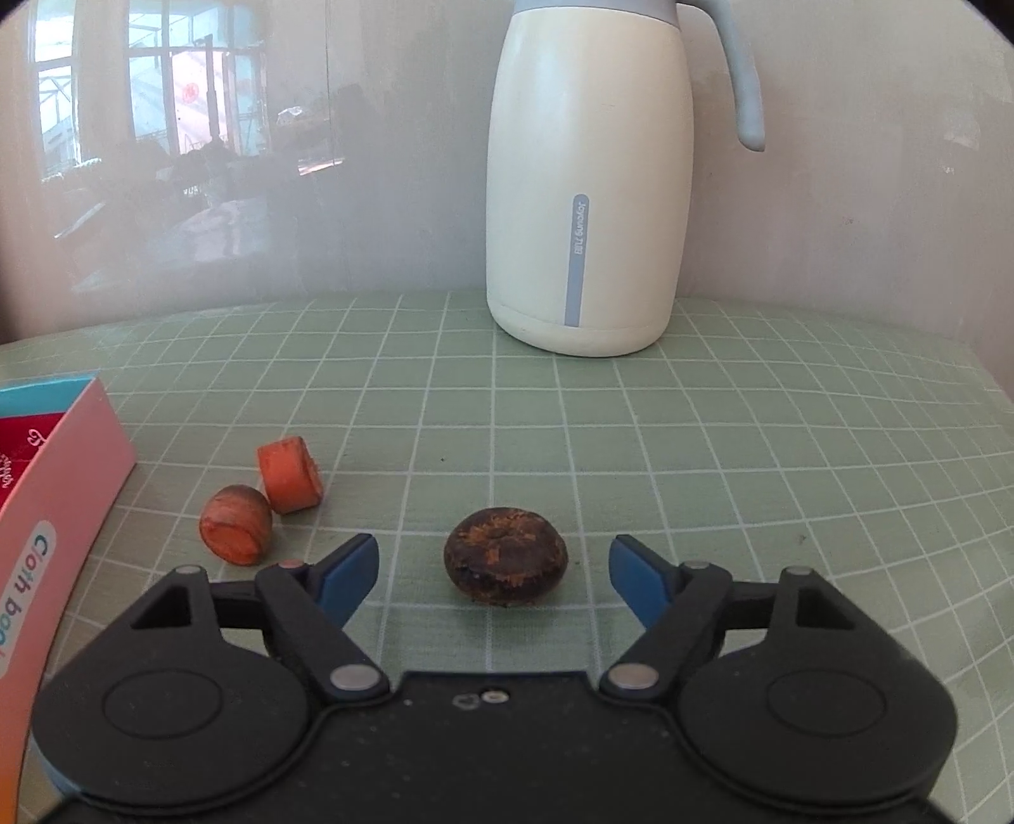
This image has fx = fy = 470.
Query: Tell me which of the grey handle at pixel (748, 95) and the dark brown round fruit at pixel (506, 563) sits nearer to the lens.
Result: the dark brown round fruit
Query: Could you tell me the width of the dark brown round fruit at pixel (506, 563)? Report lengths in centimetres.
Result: 4.1 centimetres, roughly.
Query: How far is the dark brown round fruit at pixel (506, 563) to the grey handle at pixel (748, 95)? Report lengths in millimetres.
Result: 279 millimetres or so.
